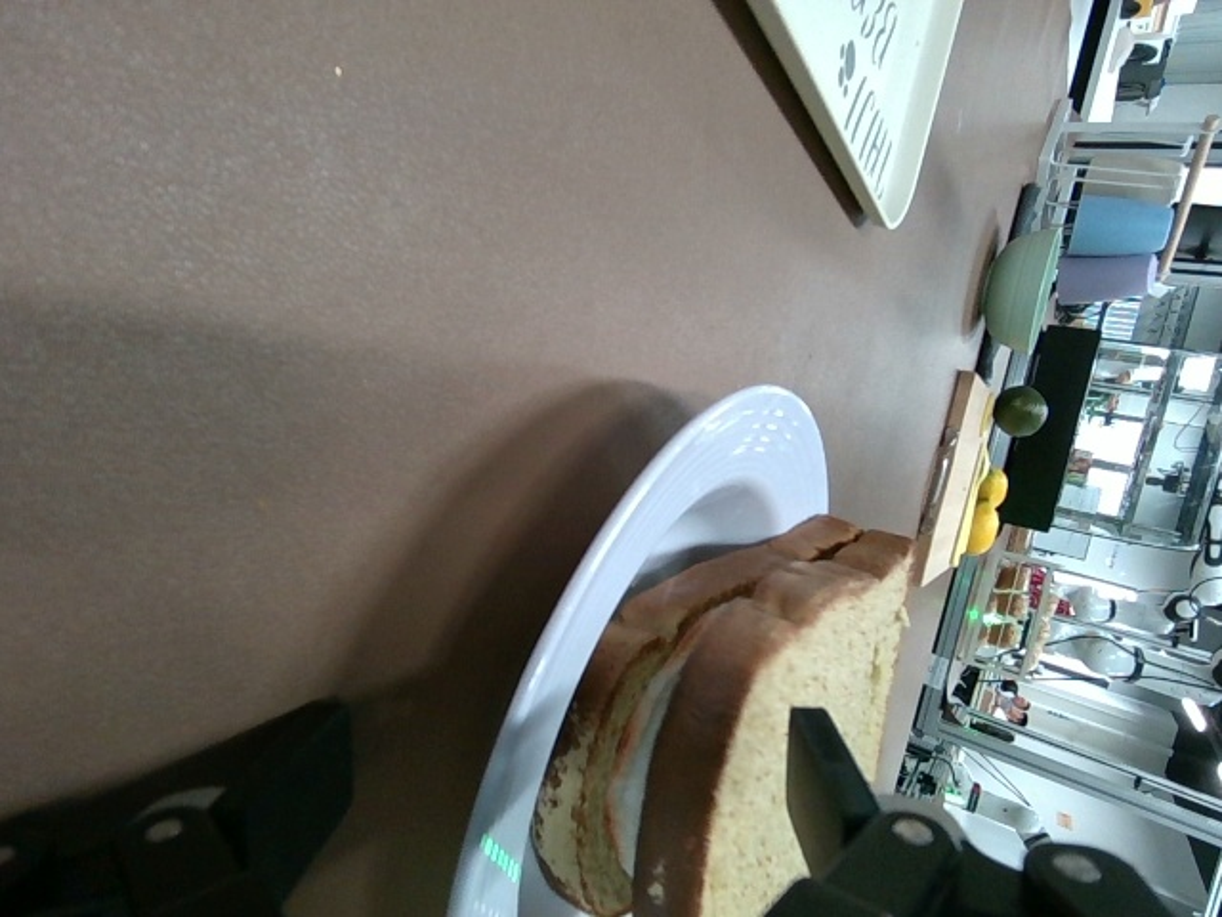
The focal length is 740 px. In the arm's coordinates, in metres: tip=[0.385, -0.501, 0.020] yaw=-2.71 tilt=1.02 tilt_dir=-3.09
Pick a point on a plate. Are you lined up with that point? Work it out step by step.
Plate: at (739, 476)
Where the gripper would land if lowered straight down: (464, 694)
Gap right in the image ≈ 0.089 m
Gap up in the image ≈ 0.032 m
Image right, in the arm's axes = (cos(yaw), sin(yaw)) = (cos(-2.71), sin(-2.71)) = (-0.908, -0.418)
Image up, in the arm's axes = (-sin(yaw), cos(yaw)) = (0.418, -0.908)
Move = gap right * image right + gap up * image up = 0.089 * (-0.908, -0.418) + 0.032 * (0.418, -0.908) = (-0.067, -0.066) m
Goal = tip + move = (0.385, -0.501) + (-0.067, -0.066) = (0.318, -0.567) m
Length of the move = sqrt((-0.067)^2 + (-0.066)^2) = 0.094 m
Lined up (within 0.02 m)? 0.094 >= 0.02, so no
